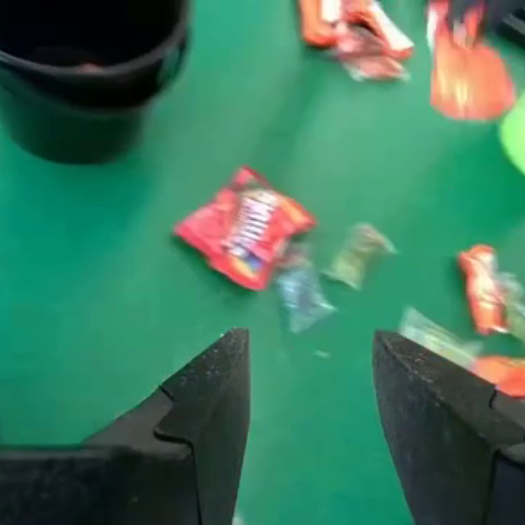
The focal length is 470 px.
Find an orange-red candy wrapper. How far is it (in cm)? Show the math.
Pixel: (242, 226)
Edges: (212, 201), (281, 255)
Apparent size = sqrt((281 - 212)**2 + (255 - 201)**2) = 88 px
Actual size ~ 6.9 cm
Depth = focal length * actual size / apparent size = 470 * 6.9 / 88 = 36.9 cm
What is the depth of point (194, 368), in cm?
8.3
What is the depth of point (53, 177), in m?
0.344
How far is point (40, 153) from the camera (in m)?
0.338
